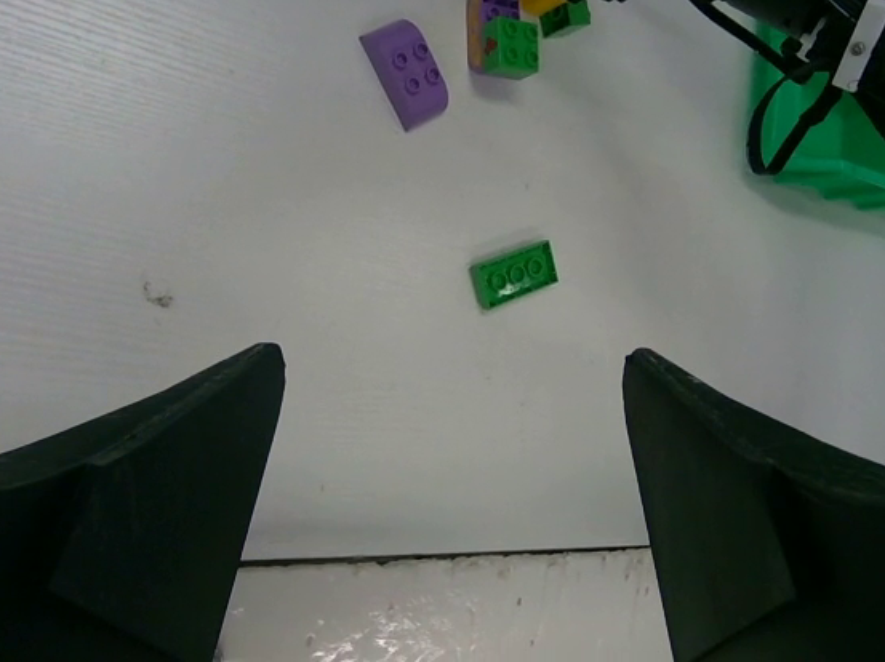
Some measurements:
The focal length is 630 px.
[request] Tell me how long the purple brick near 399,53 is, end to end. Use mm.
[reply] 59 millimetres
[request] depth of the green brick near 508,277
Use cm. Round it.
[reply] 42 centimetres
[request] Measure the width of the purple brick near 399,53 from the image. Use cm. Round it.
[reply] 4 centimetres
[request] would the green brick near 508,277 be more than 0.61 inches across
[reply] yes
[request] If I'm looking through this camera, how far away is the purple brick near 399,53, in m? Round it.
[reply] 0.37 metres
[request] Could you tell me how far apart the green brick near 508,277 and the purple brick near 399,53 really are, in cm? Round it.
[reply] 16 centimetres
